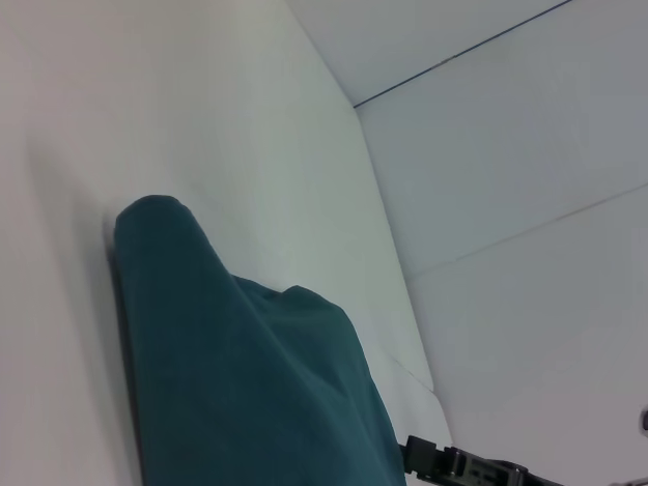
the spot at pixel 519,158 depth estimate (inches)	40.5
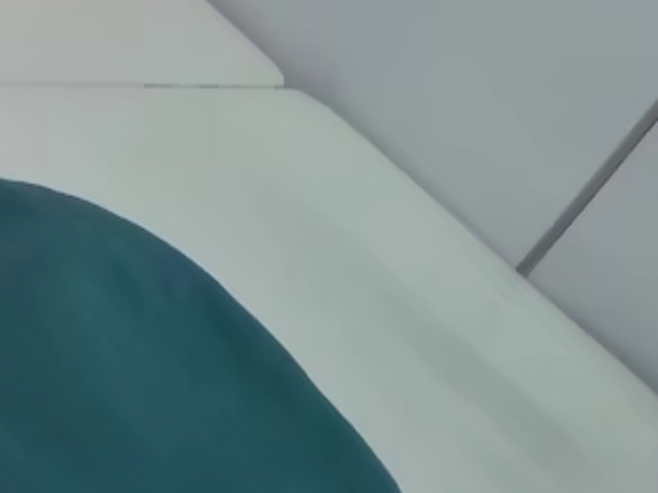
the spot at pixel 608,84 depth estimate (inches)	31.2
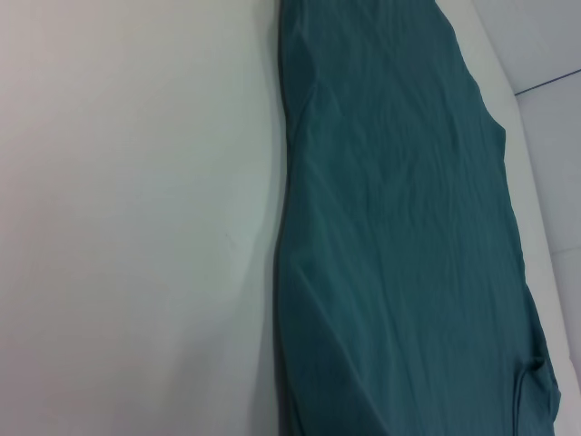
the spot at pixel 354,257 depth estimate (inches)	11.6
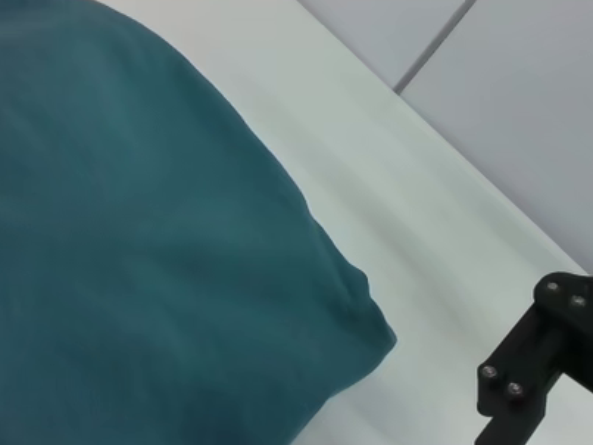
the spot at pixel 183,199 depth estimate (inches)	12.9
